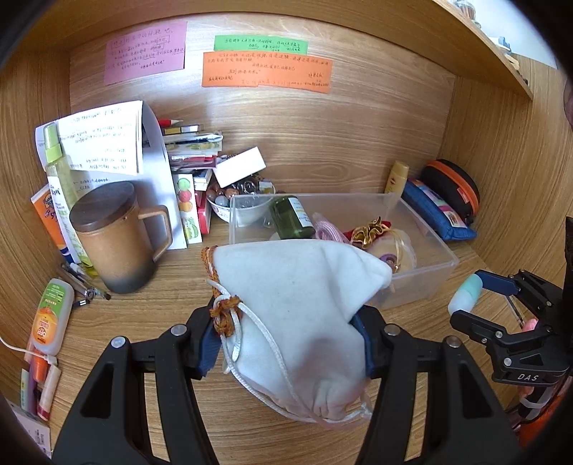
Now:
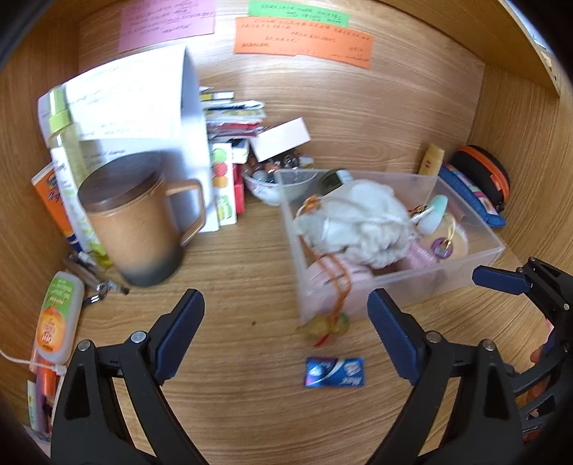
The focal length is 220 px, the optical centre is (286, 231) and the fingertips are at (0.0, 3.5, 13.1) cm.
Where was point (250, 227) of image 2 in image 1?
[213, 245]
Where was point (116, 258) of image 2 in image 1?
[100, 269]
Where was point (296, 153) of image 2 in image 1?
[257, 178]
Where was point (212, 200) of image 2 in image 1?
[180, 222]
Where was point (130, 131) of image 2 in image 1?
[108, 167]
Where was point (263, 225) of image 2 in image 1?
[225, 244]
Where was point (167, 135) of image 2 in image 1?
[135, 173]
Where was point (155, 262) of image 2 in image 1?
[131, 273]
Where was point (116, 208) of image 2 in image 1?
[99, 229]
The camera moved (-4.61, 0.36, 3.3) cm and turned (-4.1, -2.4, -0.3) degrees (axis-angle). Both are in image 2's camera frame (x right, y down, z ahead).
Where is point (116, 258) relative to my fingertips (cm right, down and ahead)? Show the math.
In image 1: (100, 269)
Lens distortion: too large to triangulate
Estimated depth ~ 15.8 cm
Right of the camera ~ -15.7 cm
Down from the camera ~ 2.5 cm
Offset = (right, down, depth) - fingertips = (-15.7, 2.5, 15.8) - (0.0, 3.5, 13.1) = (-15.7, -1.0, 2.7) cm
Between the fingers? no
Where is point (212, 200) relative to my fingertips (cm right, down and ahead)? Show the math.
In image 1: (180, 222)
Lens distortion: too large to triangulate
Estimated depth ~ 24.2 cm
Right of the camera ~ -8.5 cm
Down from the camera ~ -3.6 cm
Offset = (right, down, depth) - fingertips = (-8.5, -3.6, 24.2) - (0.0, 3.5, 13.1) = (-8.5, -7.1, 11.1) cm
Between the fingers? no
